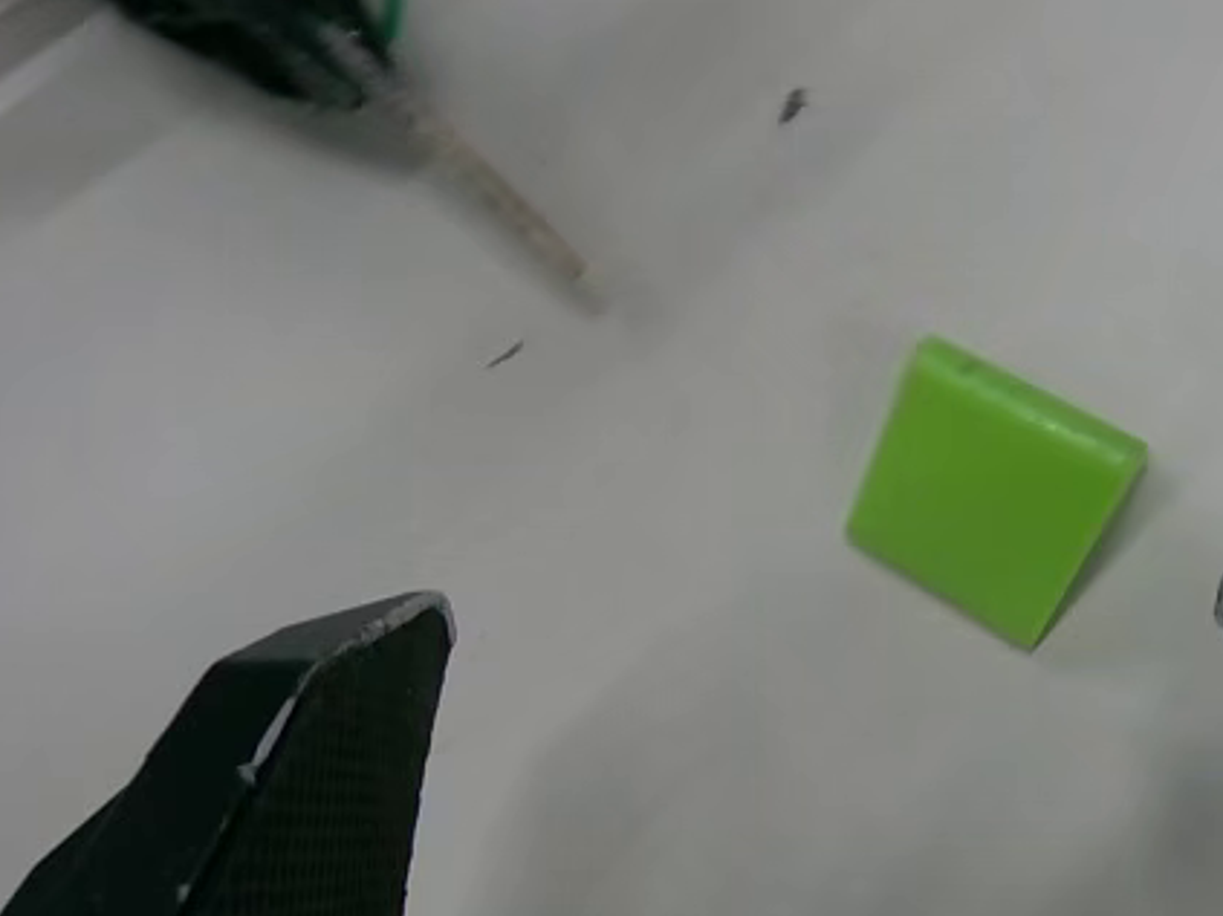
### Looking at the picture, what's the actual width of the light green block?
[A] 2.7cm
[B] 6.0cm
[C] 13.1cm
A

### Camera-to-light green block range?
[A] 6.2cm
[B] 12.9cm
B

